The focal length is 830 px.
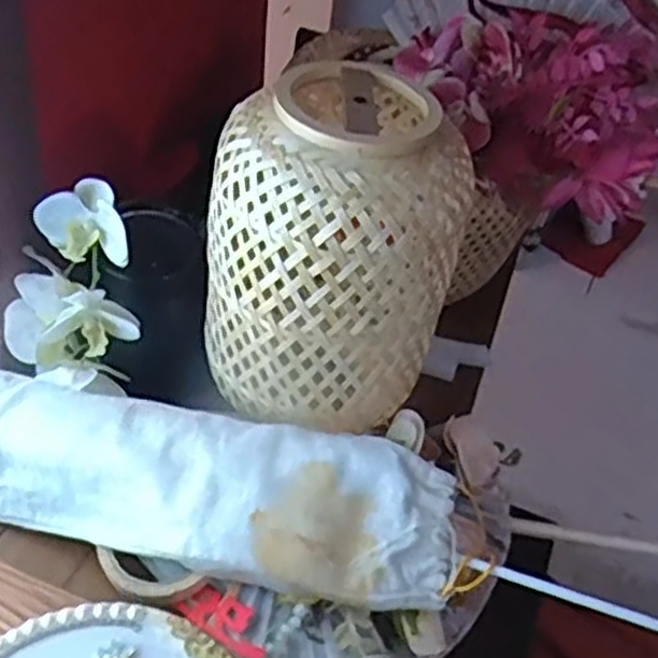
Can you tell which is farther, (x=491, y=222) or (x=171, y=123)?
(x=171, y=123)

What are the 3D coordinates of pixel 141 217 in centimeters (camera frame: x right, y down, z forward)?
(-17.9, -10.6, 79.4)

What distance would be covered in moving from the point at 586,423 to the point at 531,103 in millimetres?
1679

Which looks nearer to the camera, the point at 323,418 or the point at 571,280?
the point at 323,418

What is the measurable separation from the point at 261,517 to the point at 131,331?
20.4 cm

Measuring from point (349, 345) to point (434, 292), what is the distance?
3.06 inches

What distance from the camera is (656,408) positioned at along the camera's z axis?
2.215 meters

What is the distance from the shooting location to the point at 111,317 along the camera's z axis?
70.2 centimetres

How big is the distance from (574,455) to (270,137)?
190.7 cm

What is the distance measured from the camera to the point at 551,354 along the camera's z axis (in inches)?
89.86

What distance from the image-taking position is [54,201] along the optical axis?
0.685m

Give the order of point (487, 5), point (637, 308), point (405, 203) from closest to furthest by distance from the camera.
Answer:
point (405, 203)
point (487, 5)
point (637, 308)

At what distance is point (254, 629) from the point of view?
0.627 metres

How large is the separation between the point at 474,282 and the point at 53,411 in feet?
1.448

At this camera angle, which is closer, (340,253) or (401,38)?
(340,253)

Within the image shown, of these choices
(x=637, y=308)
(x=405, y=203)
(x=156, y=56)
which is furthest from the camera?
(x=637, y=308)

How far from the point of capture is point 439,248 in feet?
1.991

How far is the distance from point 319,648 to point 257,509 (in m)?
0.117

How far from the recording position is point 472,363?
2.833 feet

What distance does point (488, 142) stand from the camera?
79.4cm

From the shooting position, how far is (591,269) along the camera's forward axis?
2.370 meters

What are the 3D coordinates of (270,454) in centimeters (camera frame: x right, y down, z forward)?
(-4.5, 9.6, 64.0)

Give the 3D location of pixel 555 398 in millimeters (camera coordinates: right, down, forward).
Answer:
(617, 189, 2284)
